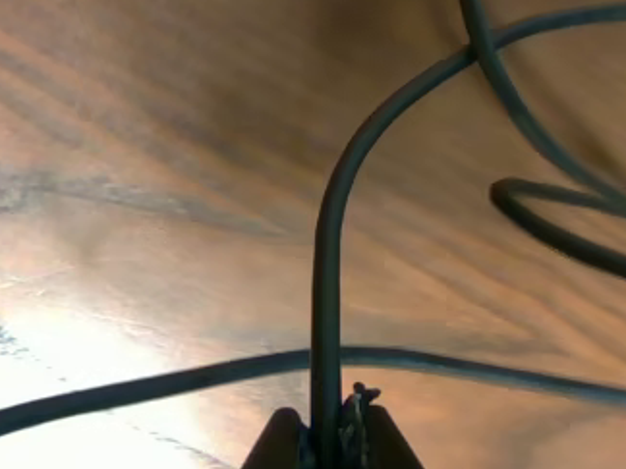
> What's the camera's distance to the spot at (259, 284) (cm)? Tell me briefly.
The depth is 19.6 cm.
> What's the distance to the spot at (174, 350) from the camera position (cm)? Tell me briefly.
Maybe 19.3 cm.
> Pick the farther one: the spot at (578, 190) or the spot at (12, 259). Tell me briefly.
The more distant is the spot at (578, 190).
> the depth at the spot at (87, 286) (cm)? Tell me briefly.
Estimated at 18.5 cm.
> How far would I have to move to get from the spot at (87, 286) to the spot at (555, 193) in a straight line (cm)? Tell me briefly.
I get 15.5 cm.
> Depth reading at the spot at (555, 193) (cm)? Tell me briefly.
21.5 cm, roughly.
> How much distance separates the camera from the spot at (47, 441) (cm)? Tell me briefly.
That's 18.9 cm.
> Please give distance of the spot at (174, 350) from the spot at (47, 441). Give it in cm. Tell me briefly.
4.6 cm
